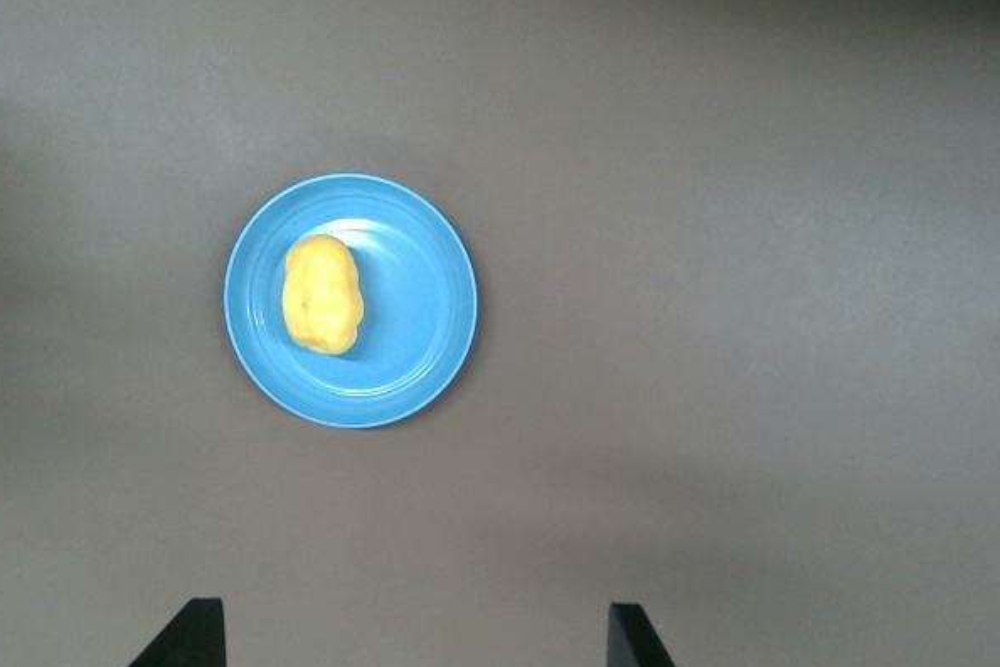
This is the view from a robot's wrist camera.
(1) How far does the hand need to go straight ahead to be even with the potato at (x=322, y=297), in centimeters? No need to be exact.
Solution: Something like 33 centimeters.
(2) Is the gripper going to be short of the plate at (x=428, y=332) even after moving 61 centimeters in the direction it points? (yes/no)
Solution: No
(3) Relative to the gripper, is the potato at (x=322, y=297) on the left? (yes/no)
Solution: Yes
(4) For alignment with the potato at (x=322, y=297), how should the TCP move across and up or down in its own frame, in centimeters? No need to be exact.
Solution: It's 9 centimeters to the left and 8 centimeters up in the gripper's frame.
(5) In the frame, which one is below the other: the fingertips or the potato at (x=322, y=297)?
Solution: The fingertips appear below the potato at (x=322, y=297) in the frame.
